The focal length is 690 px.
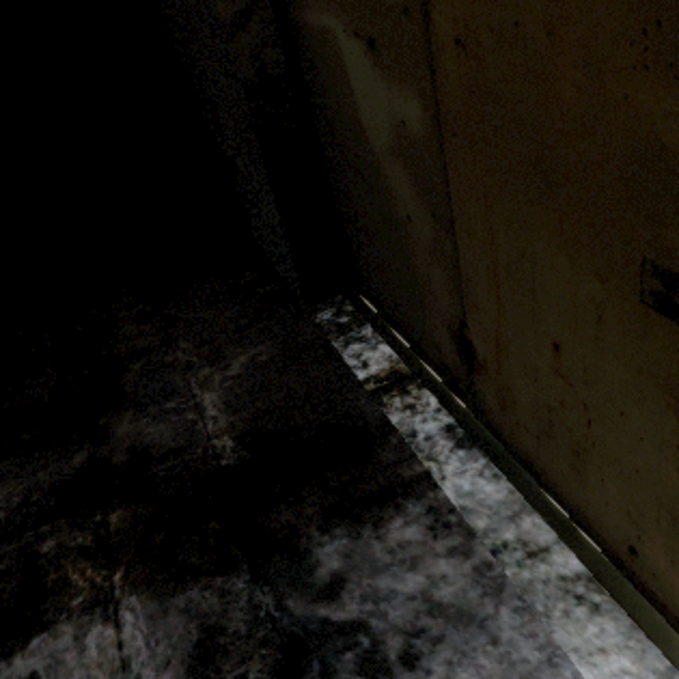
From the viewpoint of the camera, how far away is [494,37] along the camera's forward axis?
1.89 m

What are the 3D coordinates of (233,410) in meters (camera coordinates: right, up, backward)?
(-0.57, -0.38, -3.50)

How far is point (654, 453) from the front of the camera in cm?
191

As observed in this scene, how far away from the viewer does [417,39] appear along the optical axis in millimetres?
2277

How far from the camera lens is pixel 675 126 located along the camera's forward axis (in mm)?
1449

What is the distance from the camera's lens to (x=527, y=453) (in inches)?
106

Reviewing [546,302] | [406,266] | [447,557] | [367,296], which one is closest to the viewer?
[546,302]

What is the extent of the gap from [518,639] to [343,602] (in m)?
0.59

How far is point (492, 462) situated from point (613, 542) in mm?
627

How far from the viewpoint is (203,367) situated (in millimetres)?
3892

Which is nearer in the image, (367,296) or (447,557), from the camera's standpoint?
(447,557)

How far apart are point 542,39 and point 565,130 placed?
203 millimetres

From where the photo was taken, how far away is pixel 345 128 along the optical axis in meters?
3.22

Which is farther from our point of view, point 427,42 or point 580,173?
point 427,42

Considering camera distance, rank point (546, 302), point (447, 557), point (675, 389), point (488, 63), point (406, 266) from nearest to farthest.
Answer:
point (675, 389) → point (488, 63) → point (546, 302) → point (447, 557) → point (406, 266)

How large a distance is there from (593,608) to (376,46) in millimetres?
2014

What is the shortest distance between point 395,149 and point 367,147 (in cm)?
31

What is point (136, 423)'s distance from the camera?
3591 millimetres

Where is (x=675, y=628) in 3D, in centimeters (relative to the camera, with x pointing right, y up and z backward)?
(96, -87, -214)

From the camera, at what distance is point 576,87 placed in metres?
1.67

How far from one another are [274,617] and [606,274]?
1.58m

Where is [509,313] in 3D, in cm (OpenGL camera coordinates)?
(52, 6, -239)

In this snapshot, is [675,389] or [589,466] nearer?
[675,389]
